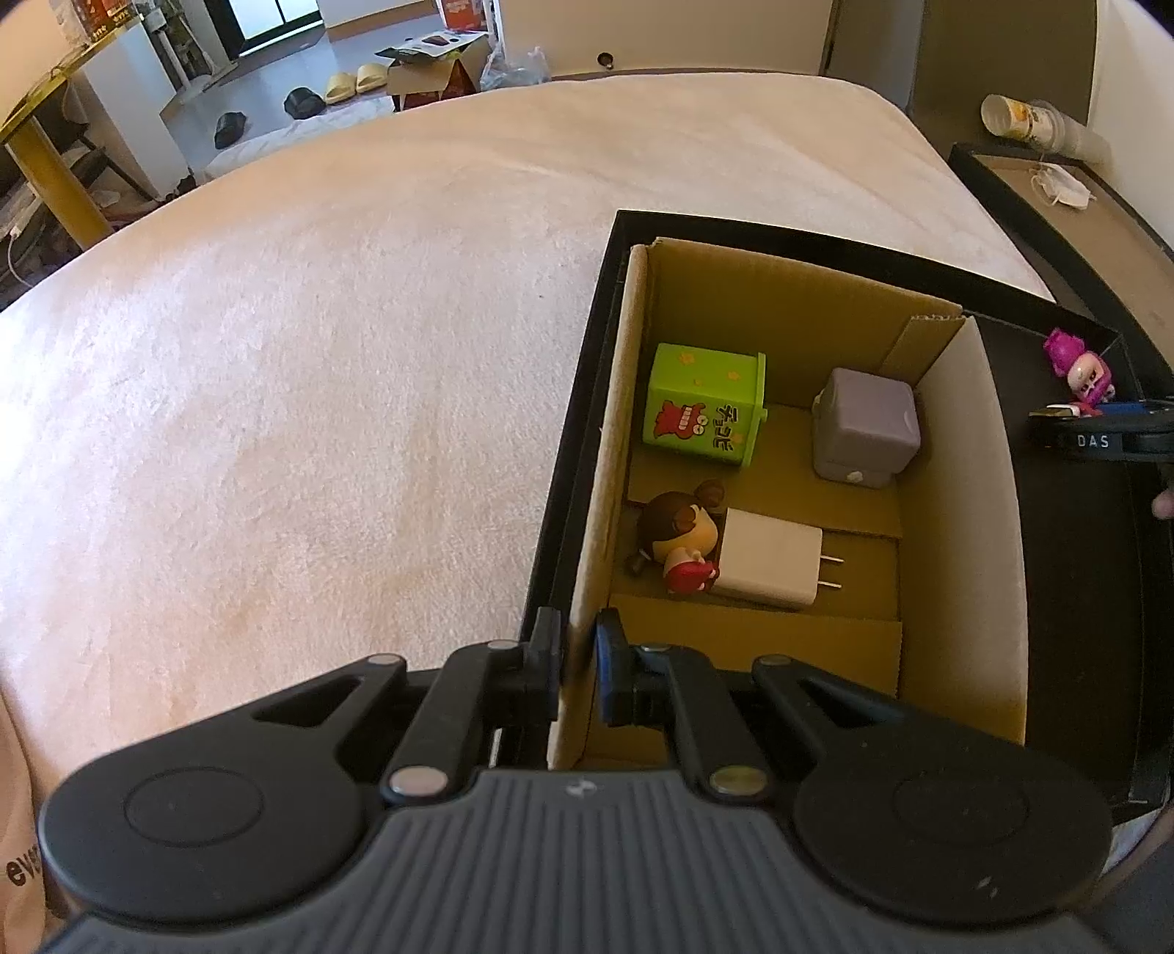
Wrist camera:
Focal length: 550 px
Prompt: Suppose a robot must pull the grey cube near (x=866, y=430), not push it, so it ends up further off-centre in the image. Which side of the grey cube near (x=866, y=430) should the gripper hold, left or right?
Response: right

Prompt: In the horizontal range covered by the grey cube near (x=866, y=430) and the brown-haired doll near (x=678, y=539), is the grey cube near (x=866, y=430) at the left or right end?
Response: right

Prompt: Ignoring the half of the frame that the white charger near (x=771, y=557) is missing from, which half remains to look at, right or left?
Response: right

